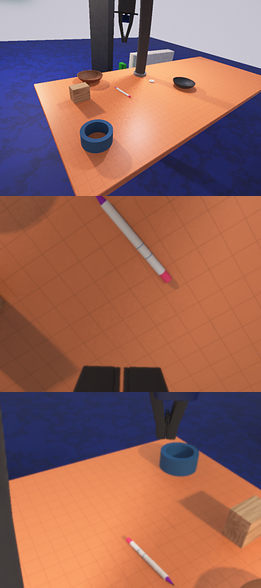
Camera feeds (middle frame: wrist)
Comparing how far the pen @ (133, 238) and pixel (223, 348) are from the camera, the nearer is the pen @ (133, 238).
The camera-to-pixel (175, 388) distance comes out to 41.0 centimeters.
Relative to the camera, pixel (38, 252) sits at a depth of 33.7 centimeters.
